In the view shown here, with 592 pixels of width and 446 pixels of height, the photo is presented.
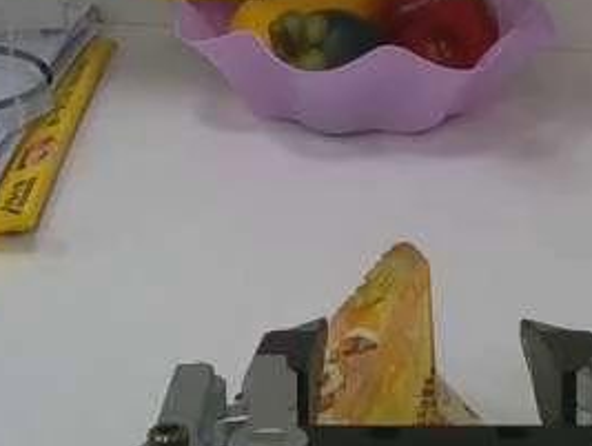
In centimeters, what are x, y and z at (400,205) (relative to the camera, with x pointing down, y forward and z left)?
(-0.8, 38.1, -4.6)

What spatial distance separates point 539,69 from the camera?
21.02 inches

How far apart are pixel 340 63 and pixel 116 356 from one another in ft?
0.63

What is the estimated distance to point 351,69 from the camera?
1.280ft

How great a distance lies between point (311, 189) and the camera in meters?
0.39

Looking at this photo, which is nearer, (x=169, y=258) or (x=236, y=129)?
(x=169, y=258)

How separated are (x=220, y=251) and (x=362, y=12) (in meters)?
0.21

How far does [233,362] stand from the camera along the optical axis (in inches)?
11.39

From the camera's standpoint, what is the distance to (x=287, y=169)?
1.343 ft

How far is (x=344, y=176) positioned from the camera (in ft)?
1.33

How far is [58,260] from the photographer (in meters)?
0.34

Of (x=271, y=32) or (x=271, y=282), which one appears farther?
(x=271, y=32)

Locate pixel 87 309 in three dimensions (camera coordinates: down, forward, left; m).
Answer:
(0.030, 0.315, 0.072)

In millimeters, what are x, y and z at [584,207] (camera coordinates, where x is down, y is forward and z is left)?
(-7, 378, -129)

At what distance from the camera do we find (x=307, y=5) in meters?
0.48

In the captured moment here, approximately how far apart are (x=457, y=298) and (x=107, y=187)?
6.59 inches

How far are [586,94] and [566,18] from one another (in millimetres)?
92

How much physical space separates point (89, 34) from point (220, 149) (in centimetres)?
19.0

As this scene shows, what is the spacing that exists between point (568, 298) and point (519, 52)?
16.3cm

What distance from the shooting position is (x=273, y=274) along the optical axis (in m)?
0.33

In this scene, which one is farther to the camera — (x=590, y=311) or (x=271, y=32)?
(x=271, y=32)
